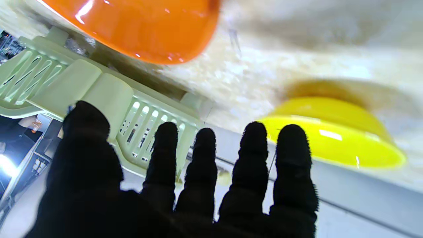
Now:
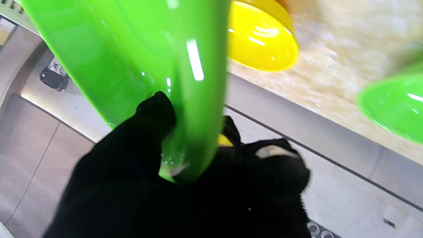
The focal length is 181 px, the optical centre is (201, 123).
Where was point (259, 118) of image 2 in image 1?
[329, 199]
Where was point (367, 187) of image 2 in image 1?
out of view
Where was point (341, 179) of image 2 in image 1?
out of view
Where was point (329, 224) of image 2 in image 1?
out of view
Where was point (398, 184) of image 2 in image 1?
out of view
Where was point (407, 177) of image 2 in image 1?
out of view
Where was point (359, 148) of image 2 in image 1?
out of view
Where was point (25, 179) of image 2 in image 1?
out of view
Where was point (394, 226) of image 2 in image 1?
out of view
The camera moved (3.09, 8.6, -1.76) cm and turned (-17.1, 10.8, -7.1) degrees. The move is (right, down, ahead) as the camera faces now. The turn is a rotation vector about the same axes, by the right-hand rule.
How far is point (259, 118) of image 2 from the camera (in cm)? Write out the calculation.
In image 1: (329, 199)
Lens distortion: small
Corrected for the turn = (329, 199) rotated by (17.1, -10.8, 7.1) degrees = (271, 147)
Disparity in y = 147 - 118 = 29 px
Pixels from centre = 147 - 123 = 24 px
Depth = (focal length × move down - pixels from centre × move ahead) / disparity = (181 × 8.6 - 24 × (-1.76)) / 29 = (1556.6 - (-42.24)) / 29 = 1598.84 / 29 = 55.1 cm
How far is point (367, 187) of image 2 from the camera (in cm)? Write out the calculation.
In image 1: out of view, so can't triangulate
Estimated depth ≈ 48.6 cm
